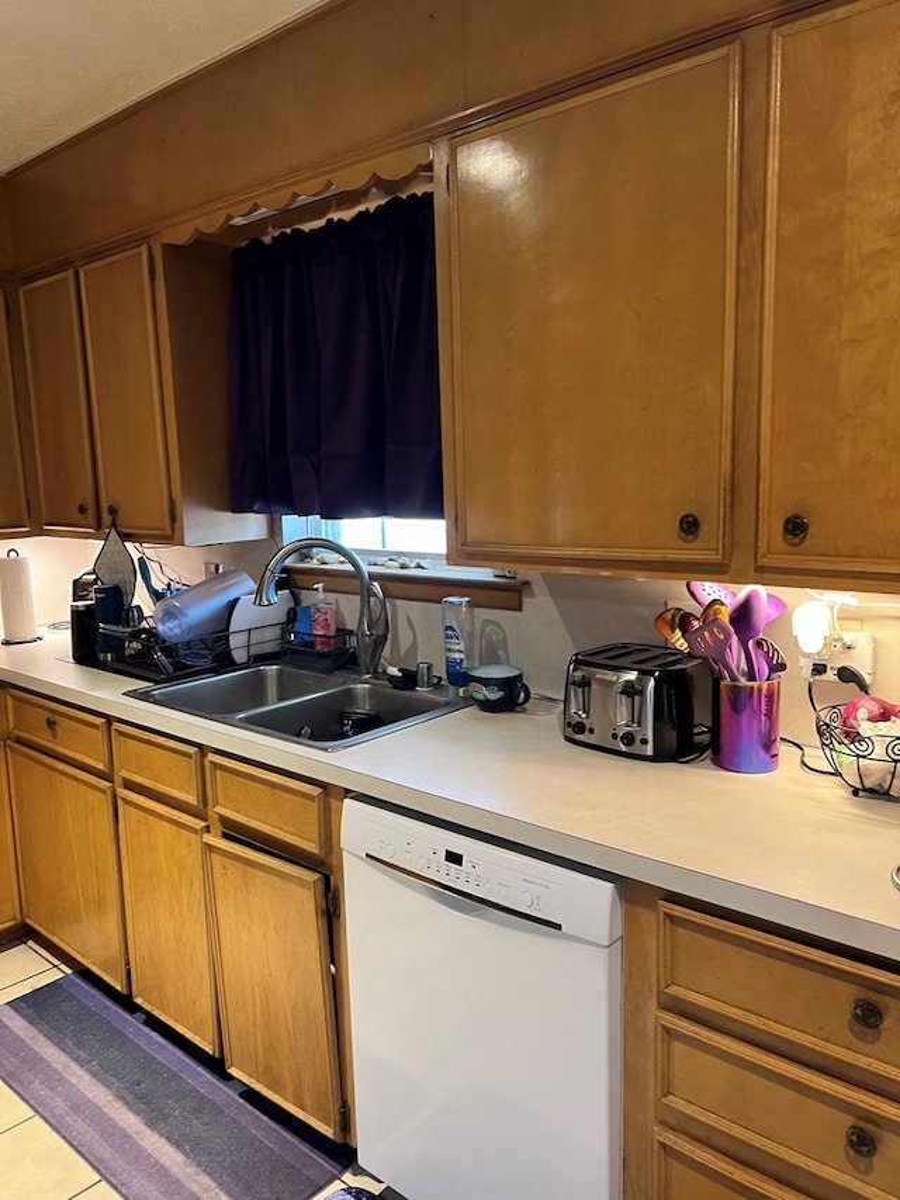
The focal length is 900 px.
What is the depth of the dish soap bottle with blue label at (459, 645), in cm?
221.5
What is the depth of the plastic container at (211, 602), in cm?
257.0
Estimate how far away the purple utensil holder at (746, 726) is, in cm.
160.6
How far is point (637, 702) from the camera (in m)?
1.701
